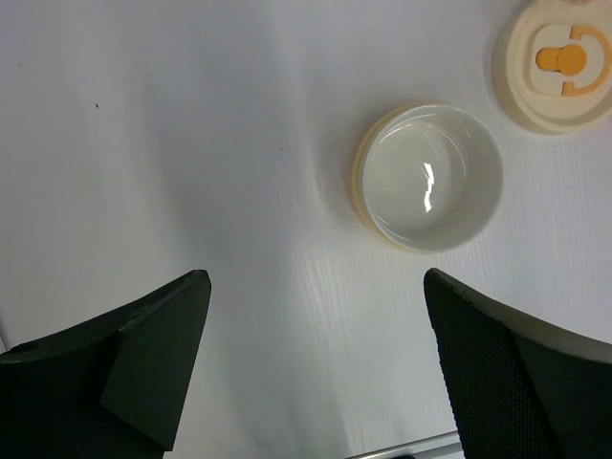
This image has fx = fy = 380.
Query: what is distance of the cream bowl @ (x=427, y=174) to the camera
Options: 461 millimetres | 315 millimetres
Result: 315 millimetres
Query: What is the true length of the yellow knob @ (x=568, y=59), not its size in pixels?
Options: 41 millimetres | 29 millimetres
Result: 41 millimetres
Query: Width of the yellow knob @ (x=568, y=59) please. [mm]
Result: 20 millimetres.
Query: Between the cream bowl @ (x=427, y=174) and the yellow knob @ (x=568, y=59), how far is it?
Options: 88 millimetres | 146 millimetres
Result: 146 millimetres
